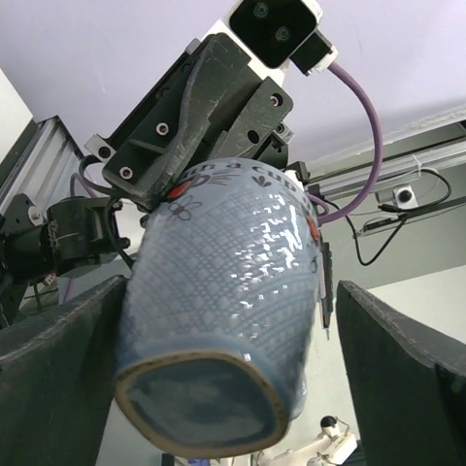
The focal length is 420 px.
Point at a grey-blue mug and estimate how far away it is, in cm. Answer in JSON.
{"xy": [222, 288], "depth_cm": 10.7}
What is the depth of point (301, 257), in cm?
12.7
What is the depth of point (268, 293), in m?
0.11
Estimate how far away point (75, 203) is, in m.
0.47
